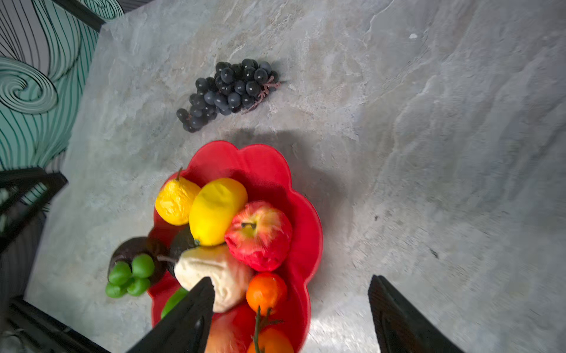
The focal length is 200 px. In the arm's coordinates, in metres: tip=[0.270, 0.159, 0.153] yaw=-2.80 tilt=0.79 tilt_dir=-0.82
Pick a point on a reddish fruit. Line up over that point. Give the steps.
Reddish fruit: at (258, 234)
Going straight down, the gripper lands at: (337, 251)
Error right in the image ≈ -0.064 m
Error up in the image ≈ 0.020 m
Image right, in the arm's axes = (cos(yaw), sin(yaw)) = (cos(-2.80), sin(-2.80)) = (-0.942, -0.335)
Image up, in the arm's axes = (-sin(yaw), cos(yaw)) = (0.335, -0.942)
Move = error right × image right + error up × image up = -0.064 × (-0.942, -0.335) + 0.020 × (0.335, -0.942) = (0.067, 0.003) m
Target = tip + move = (0.270, 0.159) + (0.067, 0.003) = (0.337, 0.162) m
Length of the move = √(0.067² + 0.003²) = 0.067 m
Already lined up (within 0.02 m)? 0.067 ≥ 0.02, so no
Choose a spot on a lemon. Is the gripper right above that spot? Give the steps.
Lemon: at (221, 199)
Going straight down, the gripper lands at: (337, 251)
Error right in the image ≈ -0.116 m
Error up in the image ≈ 0.055 m
Image right, in the arm's axes = (cos(yaw), sin(yaw)) = (cos(-2.80), sin(-2.80)) = (-0.942, -0.335)
Image up, in the arm's axes = (-sin(yaw), cos(yaw)) = (0.335, -0.942)
Move = error right × image right + error up × image up = -0.116 × (-0.942, -0.335) + 0.055 × (0.335, -0.942) = (0.128, -0.013) m
Target = tip + move = (0.270, 0.159) + (0.128, -0.013) = (0.398, 0.146) m
Length of the move = √(0.128² + (-0.013)²) = 0.129 m
Lined up (within 0.02 m)? 0.129 ≥ 0.02, so no
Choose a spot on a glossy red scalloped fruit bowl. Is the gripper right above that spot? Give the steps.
Glossy red scalloped fruit bowl: at (254, 164)
Going straight down, the gripper lands at: (337, 251)
Error right in the image ≈ -0.093 m
Error up in the image ≈ 0.099 m
Image right, in the arm's axes = (cos(yaw), sin(yaw)) = (cos(-2.80), sin(-2.80)) = (-0.942, -0.335)
Image up, in the arm's axes = (-sin(yaw), cos(yaw)) = (0.335, -0.942)
Move = error right × image right + error up × image up = -0.093 × (-0.942, -0.335) + 0.099 × (0.335, -0.942) = (0.121, -0.062) m
Target = tip + move = (0.270, 0.159) + (0.121, -0.062) = (0.391, 0.097) m
Length of the move = √(0.121² + (-0.062)²) = 0.136 m
Lined up (within 0.02 m)? 0.136 ≥ 0.02, so no
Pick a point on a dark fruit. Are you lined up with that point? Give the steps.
Dark fruit: at (260, 76)
Going straight down, the gripper lands at: (337, 251)
Error right in the image ≈ -0.082 m
Error up in the image ≈ 0.211 m
Image right, in the arm's axes = (cos(yaw), sin(yaw)) = (cos(-2.80), sin(-2.80)) = (-0.942, -0.335)
Image up, in the arm's axes = (-sin(yaw), cos(yaw)) = (0.335, -0.942)
Move = error right × image right + error up × image up = -0.082 × (-0.942, -0.335) + 0.211 × (0.335, -0.942) = (0.148, -0.171) m
Target = tip + move = (0.270, 0.159) + (0.148, -0.171) = (0.418, -0.012) m
Length of the move = √(0.148² + (-0.171)²) = 0.226 m
Lined up (within 0.02 m)? 0.226 ≥ 0.02, so no
